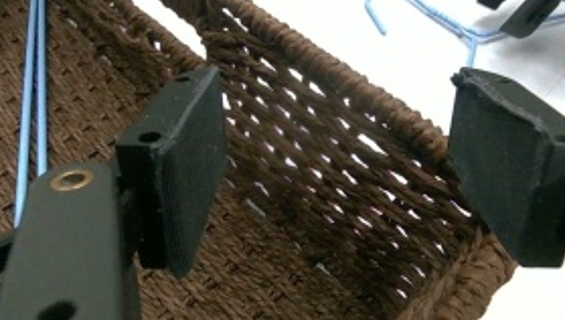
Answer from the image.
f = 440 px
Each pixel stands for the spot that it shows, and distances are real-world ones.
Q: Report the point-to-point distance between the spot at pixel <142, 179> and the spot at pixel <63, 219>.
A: Best guess: 1.5 cm.
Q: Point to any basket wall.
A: <325, 130>
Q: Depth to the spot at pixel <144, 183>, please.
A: Around 7.9 cm.
